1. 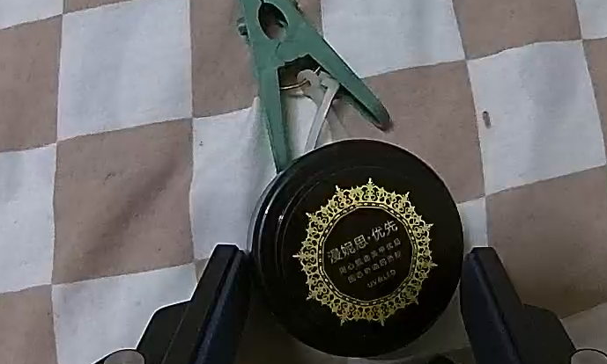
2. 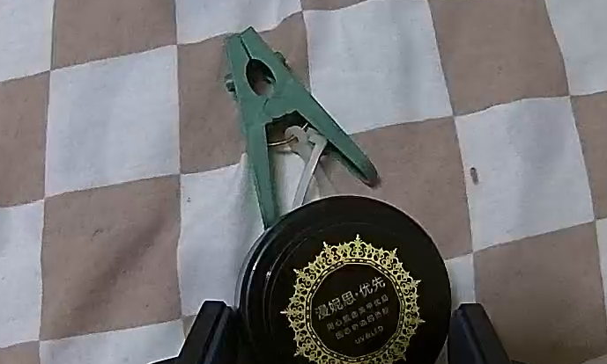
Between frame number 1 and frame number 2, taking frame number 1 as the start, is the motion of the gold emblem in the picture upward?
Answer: no
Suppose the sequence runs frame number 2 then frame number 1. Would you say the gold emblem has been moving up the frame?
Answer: yes
